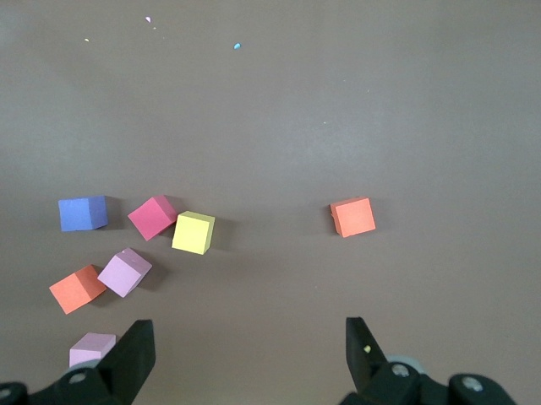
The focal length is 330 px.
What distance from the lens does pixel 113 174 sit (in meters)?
0.65

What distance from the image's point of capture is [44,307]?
0.68 m

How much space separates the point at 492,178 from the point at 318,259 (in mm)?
376

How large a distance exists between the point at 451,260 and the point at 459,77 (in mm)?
357

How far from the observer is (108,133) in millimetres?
642

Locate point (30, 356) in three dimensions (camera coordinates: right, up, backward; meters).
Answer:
(-0.516, -0.327, -0.692)

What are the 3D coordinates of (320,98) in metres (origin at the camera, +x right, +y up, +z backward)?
(0.093, 0.203, -0.627)

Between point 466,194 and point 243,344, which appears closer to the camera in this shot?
point 466,194

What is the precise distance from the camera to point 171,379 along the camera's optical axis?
693 millimetres

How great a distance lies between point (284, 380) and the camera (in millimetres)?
689

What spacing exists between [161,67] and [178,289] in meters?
0.45

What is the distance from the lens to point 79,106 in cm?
63.8

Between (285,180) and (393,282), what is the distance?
0.30 metres

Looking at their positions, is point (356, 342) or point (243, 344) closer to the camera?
point (356, 342)

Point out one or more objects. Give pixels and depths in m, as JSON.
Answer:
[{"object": "pale pink block", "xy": [91, 348], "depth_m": 0.634}]

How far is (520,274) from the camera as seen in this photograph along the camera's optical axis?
0.65 meters

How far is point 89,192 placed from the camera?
0.66 metres
